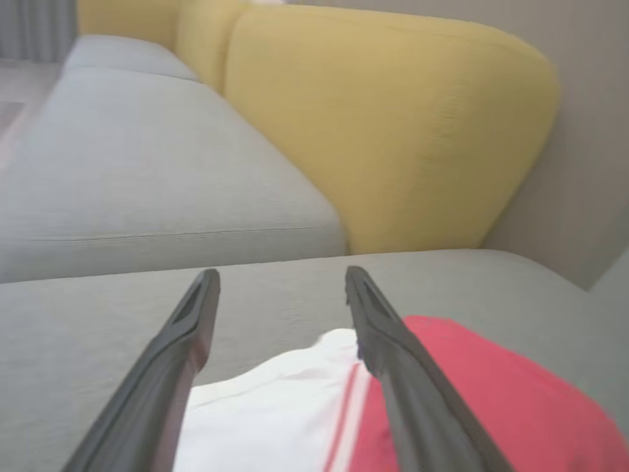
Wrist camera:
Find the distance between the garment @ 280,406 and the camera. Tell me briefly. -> The garment @ 280,406 is at a depth of 20 centimetres.
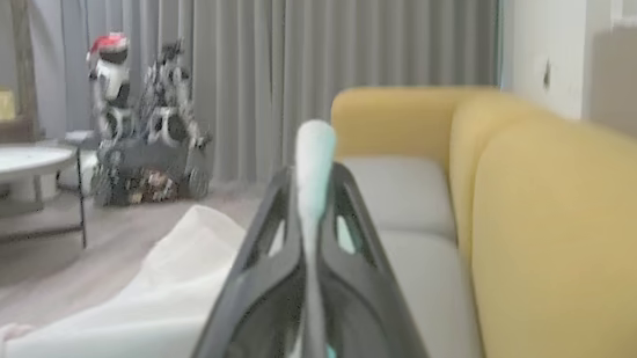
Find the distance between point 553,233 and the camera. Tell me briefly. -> Point 553,233 is at a depth of 66 centimetres.
